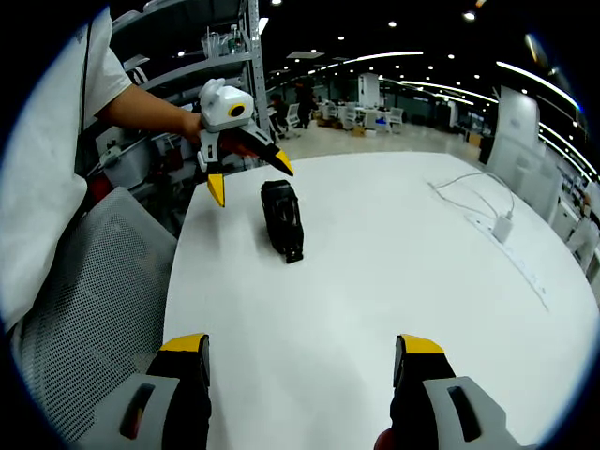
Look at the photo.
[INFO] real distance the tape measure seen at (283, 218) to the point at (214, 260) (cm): 12.4
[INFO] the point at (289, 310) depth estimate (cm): 20.6
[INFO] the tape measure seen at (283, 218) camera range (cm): 25.8
